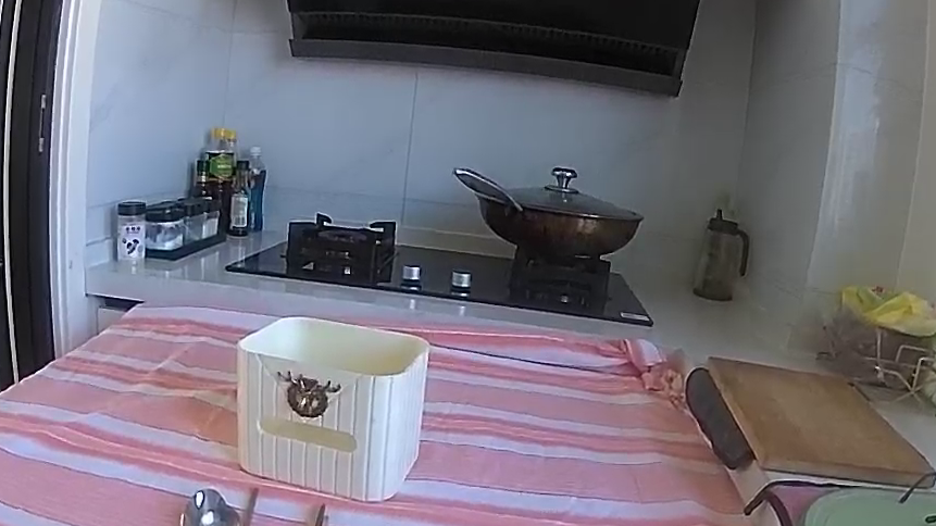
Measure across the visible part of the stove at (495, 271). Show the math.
Physical size ~ 70.3 cm
Opposite edges: (284, 243), (632, 290)
Size in pixels = sqrt((632 - 284)**2 + (290 - 243)**2) = 351 px
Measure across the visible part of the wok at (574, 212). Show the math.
Physical size ~ 28.7 cm
Opposite edges: (482, 214), (634, 212)
Size in pixels = sqrt((634 - 482)**2 + (214 - 212)**2) = 152 px
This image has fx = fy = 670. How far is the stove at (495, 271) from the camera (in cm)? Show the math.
Distance from the camera = focal length * physical size / size in pixels = 670 * 70.3 / 351 = 134.2 cm
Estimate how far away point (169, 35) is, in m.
1.209
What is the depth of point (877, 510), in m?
0.485
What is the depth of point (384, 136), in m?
1.534
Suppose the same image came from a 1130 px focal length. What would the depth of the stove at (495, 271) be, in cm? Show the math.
Distance from the camera = focal length * physical size / size in pixels = 1130 * 70.3 / 351 = 226.3 cm
